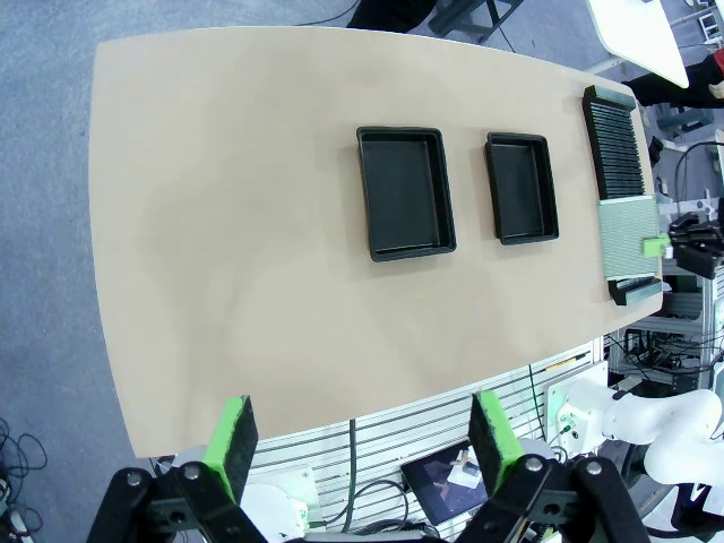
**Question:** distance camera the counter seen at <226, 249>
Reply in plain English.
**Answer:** The counter seen at <226, 249> sits about 0.51 m away.

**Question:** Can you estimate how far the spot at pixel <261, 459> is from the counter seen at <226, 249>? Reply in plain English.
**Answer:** ~0.39 m

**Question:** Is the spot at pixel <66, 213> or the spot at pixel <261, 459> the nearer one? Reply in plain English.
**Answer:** The spot at pixel <261, 459> is closer to the camera.

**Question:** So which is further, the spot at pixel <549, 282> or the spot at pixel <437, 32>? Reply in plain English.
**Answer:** The spot at pixel <437, 32> is deeper.

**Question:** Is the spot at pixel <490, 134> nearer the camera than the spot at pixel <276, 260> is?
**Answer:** No.

